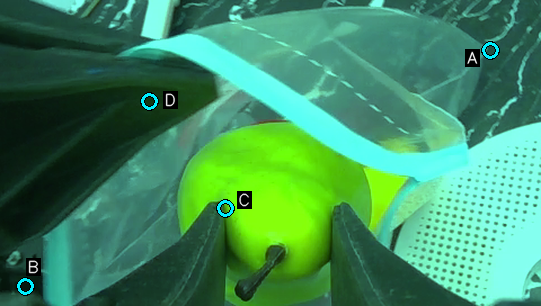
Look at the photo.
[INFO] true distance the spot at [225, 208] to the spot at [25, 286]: 40.1 cm
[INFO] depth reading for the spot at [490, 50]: 36.7 cm
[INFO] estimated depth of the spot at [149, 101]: 14.6 cm
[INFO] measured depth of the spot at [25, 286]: 46.1 cm
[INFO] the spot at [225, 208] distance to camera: 14.0 cm
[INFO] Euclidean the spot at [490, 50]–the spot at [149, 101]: 30.8 cm
